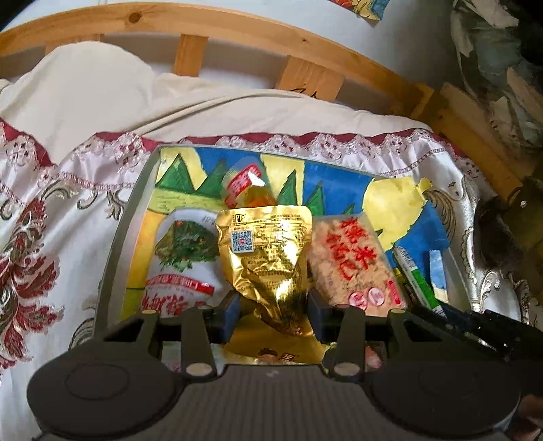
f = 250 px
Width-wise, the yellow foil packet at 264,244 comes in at five centimetres.
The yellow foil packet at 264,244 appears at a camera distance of fifteen centimetres.
